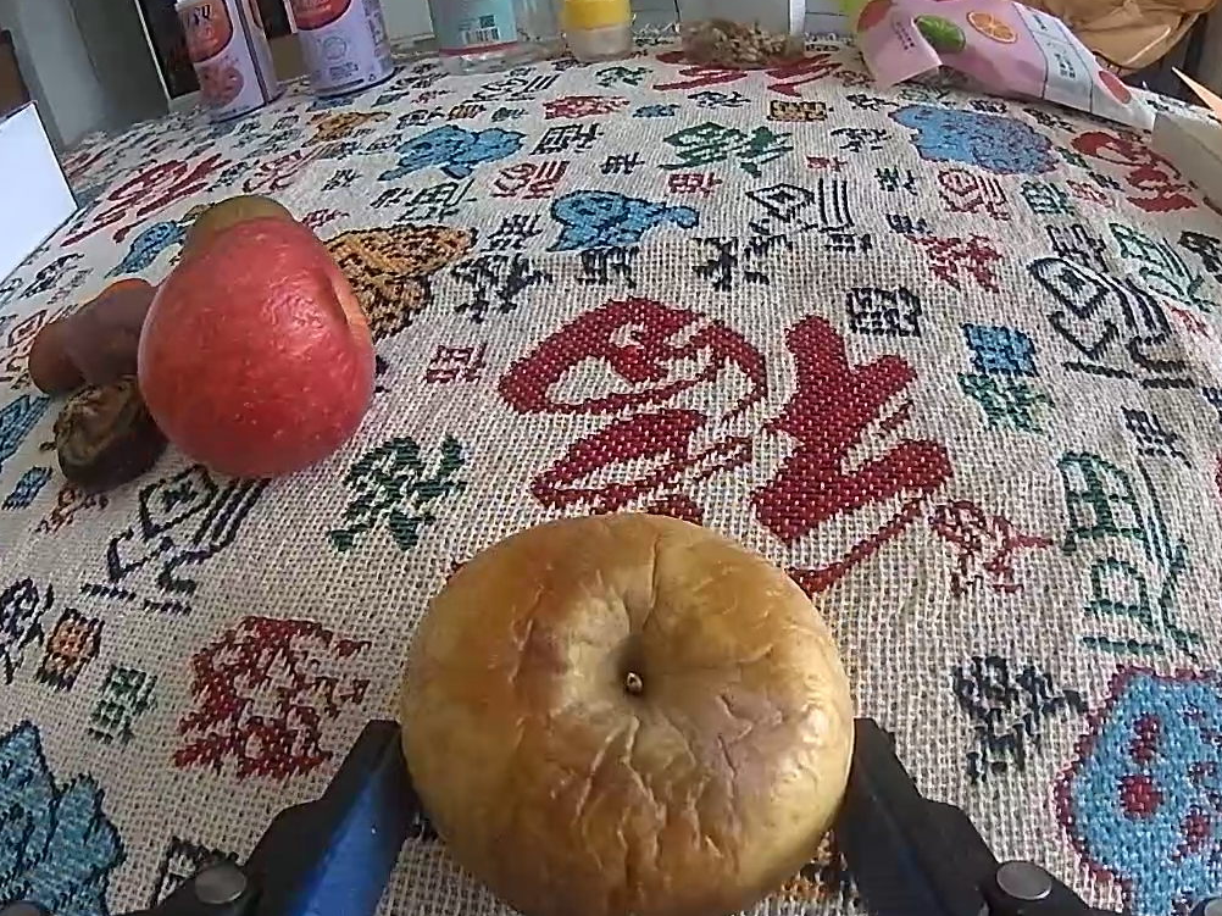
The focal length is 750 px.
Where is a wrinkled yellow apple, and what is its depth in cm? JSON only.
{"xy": [627, 722], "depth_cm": 9.1}
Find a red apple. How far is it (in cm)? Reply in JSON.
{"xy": [255, 366], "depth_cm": 15.5}
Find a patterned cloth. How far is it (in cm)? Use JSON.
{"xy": [850, 384], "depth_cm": 19.8}
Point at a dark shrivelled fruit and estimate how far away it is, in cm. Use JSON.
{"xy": [109, 436], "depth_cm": 19.2}
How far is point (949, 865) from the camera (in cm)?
7.3
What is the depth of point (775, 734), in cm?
9.2
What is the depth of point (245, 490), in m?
0.196
